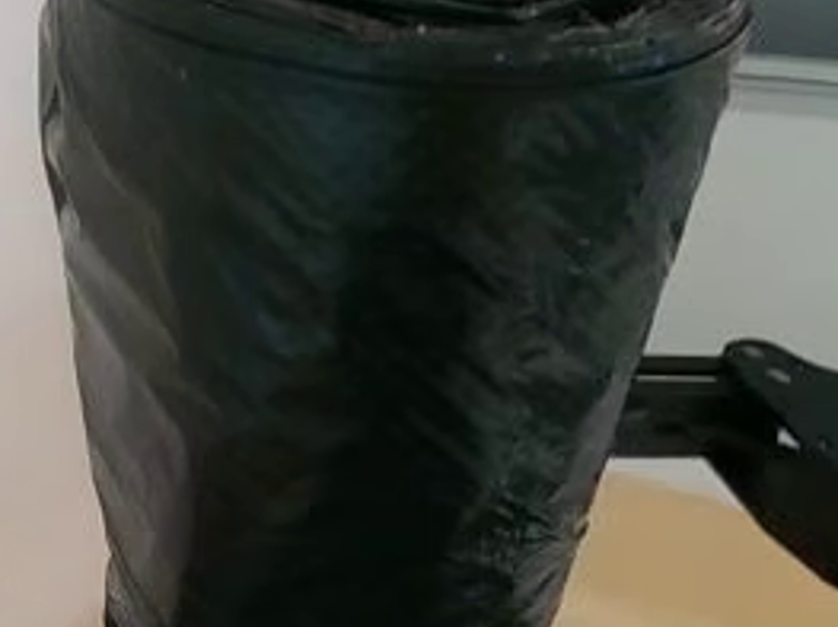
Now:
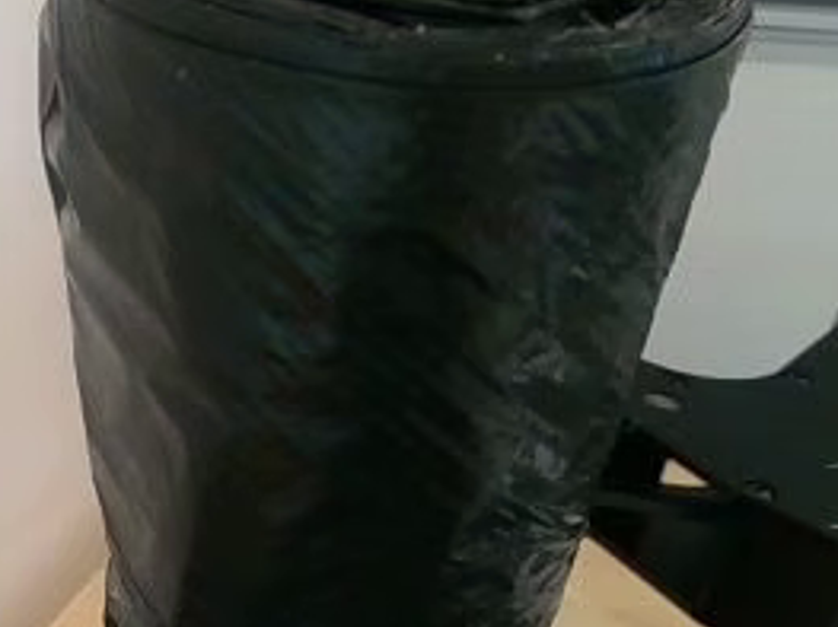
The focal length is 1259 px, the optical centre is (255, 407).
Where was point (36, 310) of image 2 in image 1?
hidden
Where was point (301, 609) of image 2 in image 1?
on the gripper
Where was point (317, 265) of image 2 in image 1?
on the gripper
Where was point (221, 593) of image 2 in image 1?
on the gripper
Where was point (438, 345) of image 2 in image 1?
on the gripper
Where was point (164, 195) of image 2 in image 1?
on the gripper
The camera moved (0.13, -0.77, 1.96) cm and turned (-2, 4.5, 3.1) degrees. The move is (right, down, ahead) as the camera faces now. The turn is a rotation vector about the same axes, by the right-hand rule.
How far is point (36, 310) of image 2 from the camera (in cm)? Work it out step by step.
In image 1: hidden, so can't triangulate
Depth by eye ≈ 48.7 cm
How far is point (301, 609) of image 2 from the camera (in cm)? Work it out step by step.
In image 1: it moves with the camera, so can't triangulate
Depth by eye ≈ 10.3 cm
